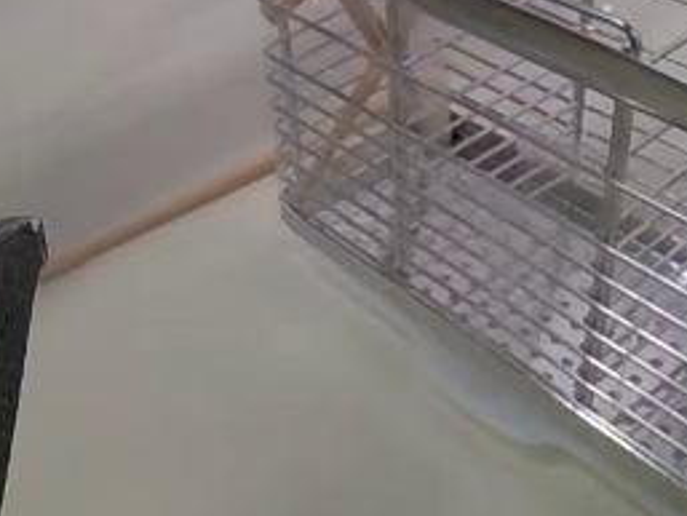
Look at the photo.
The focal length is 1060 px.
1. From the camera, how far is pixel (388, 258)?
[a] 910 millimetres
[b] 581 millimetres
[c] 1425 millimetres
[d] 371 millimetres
[d]
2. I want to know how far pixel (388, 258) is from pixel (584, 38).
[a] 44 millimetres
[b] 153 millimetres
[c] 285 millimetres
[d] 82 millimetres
[b]
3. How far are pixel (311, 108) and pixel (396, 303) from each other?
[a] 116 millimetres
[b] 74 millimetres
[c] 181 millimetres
[b]
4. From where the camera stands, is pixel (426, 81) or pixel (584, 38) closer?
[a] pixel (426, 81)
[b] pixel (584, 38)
[b]
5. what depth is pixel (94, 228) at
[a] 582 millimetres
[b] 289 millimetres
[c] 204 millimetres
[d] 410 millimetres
[d]
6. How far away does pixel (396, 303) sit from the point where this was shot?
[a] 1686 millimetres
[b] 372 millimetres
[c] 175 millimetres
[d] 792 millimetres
[b]
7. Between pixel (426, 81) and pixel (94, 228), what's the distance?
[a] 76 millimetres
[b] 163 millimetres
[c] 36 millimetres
[b]
